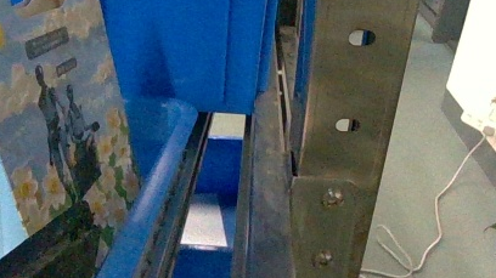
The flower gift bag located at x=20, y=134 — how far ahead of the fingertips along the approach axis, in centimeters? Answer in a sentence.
The forward distance from the fingertips along the gripper's axis to the flower gift bag located at x=20, y=134 is 7.9 centimeters.
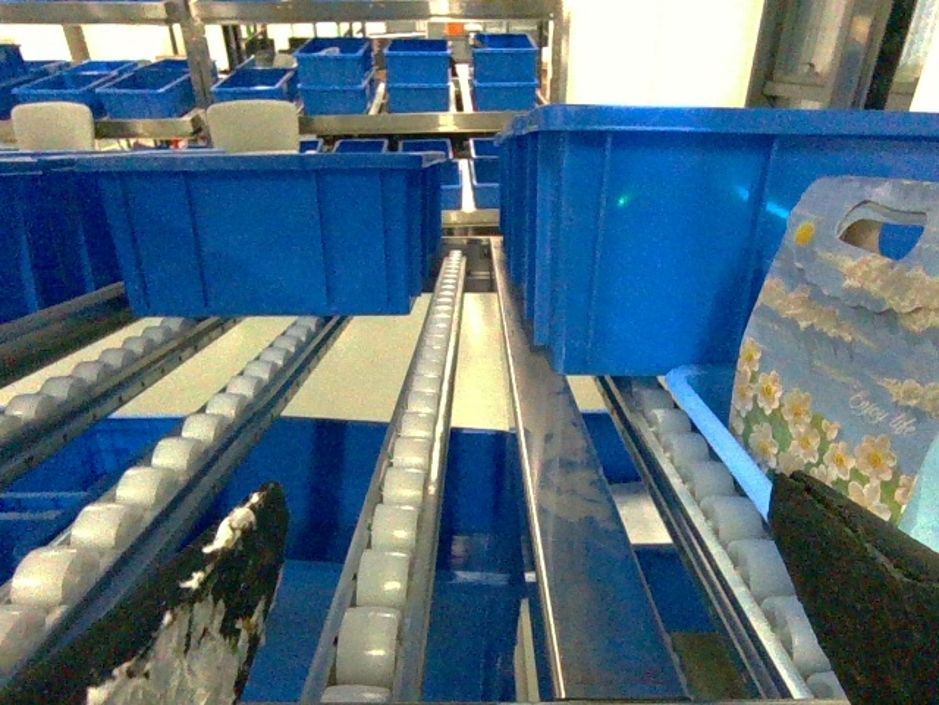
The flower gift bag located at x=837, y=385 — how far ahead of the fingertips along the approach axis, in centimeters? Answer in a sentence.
The forward distance from the fingertips along the gripper's axis to the flower gift bag located at x=837, y=385 is 13.4 centimeters.
